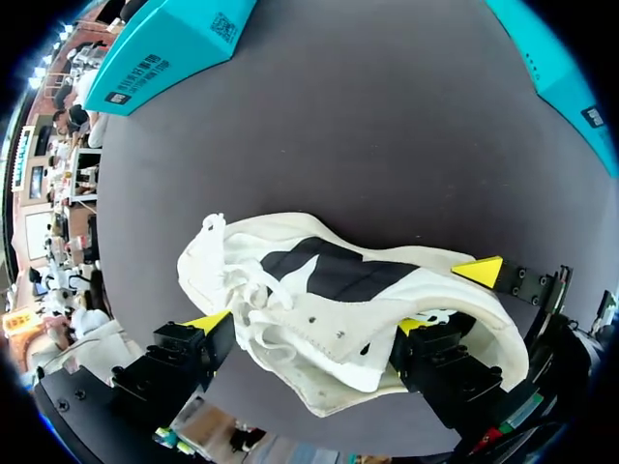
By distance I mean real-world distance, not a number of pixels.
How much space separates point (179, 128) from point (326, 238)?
26.0cm

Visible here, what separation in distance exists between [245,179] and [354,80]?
148 millimetres

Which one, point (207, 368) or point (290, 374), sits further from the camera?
point (290, 374)

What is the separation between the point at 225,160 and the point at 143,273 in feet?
0.94

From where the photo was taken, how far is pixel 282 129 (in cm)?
17.7

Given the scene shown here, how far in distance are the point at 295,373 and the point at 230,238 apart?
10.6 cm

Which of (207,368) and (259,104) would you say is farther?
(259,104)

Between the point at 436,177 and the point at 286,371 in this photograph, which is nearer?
the point at 286,371

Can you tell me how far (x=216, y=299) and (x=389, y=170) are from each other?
17.1 cm

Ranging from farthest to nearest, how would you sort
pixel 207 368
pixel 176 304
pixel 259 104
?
pixel 176 304 → pixel 259 104 → pixel 207 368

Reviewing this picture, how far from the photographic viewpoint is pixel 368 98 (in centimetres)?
15.0

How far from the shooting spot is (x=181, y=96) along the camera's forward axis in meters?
0.21

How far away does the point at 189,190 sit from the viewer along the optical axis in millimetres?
224

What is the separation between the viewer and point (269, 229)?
0.15 m

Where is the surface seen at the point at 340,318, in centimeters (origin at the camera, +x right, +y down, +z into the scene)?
(1.5, 3.6, 8.5)

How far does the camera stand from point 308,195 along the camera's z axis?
0.590 ft

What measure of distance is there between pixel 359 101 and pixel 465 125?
104 millimetres

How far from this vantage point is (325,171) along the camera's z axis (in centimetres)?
17.2

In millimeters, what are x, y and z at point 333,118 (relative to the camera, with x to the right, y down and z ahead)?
(23, -107, 162)

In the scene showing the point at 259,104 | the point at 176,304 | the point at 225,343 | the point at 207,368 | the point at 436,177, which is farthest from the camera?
the point at 176,304

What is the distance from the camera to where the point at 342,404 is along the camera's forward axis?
3.10 inches

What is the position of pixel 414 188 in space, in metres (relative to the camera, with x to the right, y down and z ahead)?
(0.089, -0.041, 0.152)

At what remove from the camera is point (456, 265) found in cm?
11.4
